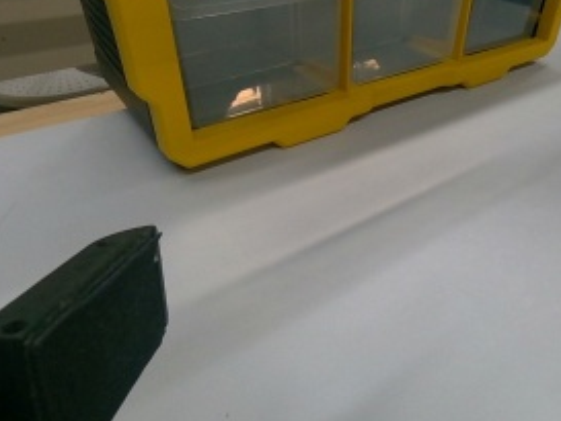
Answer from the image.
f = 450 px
Is the spot at (335, 52) further away from the camera than the spot at (155, 220)? Return a boolean. true
does the spot at (537, 296) sit closer to the lens than the spot at (198, 251) does
Return a boolean. true
Quick sanity check: the spot at (323, 237) more than 10 centimetres out from the camera? Return a boolean. true
